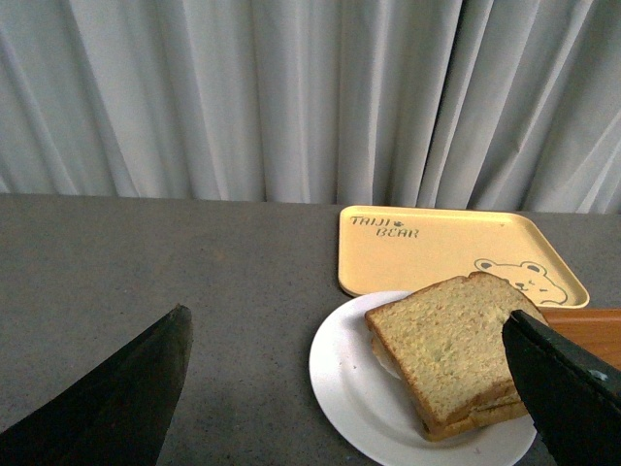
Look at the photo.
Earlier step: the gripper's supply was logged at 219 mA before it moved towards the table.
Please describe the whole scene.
A sandwich made with toasted-looking bread sits on a round white plate on a dark grey table. Behind it are a yellow tray or board with a bear drawing and a brown wooden-looking object, with a pale grey curtain at the back. Two black gripper fingers reach in from the lower left and right.
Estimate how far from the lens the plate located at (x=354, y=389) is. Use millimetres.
357
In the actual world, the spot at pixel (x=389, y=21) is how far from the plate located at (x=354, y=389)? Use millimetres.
478
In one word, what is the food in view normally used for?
Eating
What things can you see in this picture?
A sandwich on a white plate, a yellow tray or board with a bear on it, a brown wooden-looking object, a dark table, a pale curtain and two black gripper fingers.
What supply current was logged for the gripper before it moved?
219 mA
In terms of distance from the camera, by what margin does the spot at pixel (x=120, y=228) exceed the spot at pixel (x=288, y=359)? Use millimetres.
239
